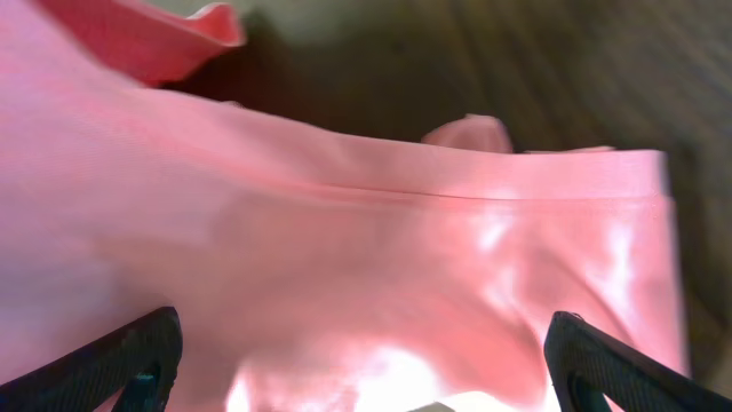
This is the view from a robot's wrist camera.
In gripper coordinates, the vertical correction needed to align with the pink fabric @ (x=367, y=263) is 0.022 m down.
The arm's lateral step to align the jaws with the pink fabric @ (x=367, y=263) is 0.002 m to the right.
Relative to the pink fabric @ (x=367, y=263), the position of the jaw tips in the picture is lower.
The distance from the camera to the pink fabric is 0.165 m.
